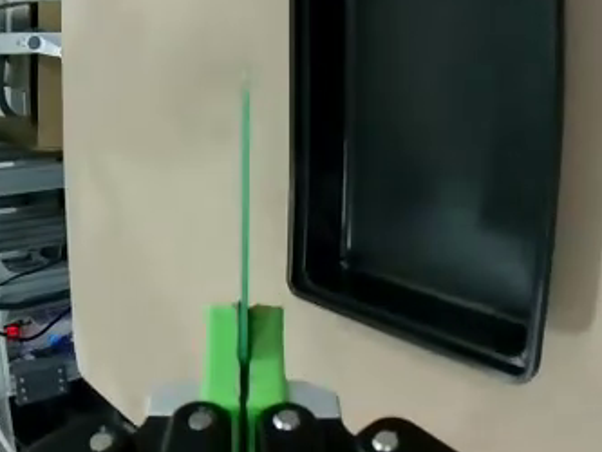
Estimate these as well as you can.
How much more remote from the camera is the point at x=87, y=375 than the point at x=181, y=308? [mm]
153
Distance between the black tray at x=434, y=116 and the point at x=575, y=147 please
[mm]
68
I need to know if the black tray at x=434, y=116 is closer than 600 mm to the camera.
yes
What's the spatial distance between the point at x=181, y=308 and the point at x=87, y=375? [mm]
218
